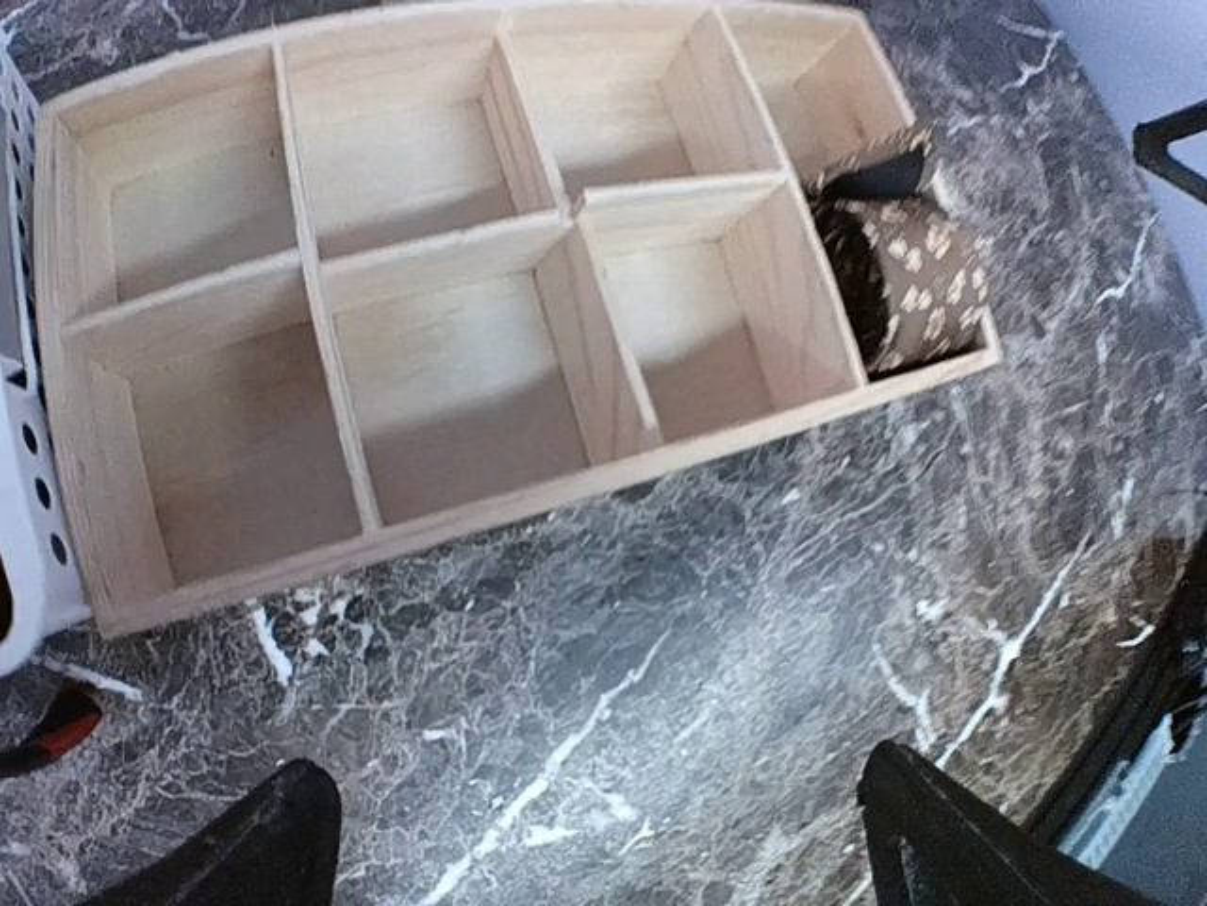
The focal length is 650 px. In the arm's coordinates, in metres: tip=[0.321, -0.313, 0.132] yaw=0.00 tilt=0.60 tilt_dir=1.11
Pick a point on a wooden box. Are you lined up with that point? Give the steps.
Wooden box: at (404, 278)
Spot straight below the gripper: (495, 660)
Gap right in the image ≈ -0.032 m
Gap up in the image ≈ 0.118 m
Image right, in the arm's axes = (cos(yaw), sin(yaw)) = (cos(0.00), sin(0.00)) = (1.000, 0.000)
Image up, in the arm's axes = (-sin(yaw), cos(yaw)) = (0.000, 1.000)
Move = gap right · image right + gap up · image up = -0.032 · (1.000, 0.000) + 0.118 · (0.000, 1.000) = (-0.032, 0.118) m
Goal = tip + move = (0.321, -0.313) + (-0.032, 0.118) = (0.289, -0.195) m
Length of the move = √((-0.032)² + 0.118²) = 0.122 m
Lined up (within 0.02 m)? 0.122 ≥ 0.02, so no
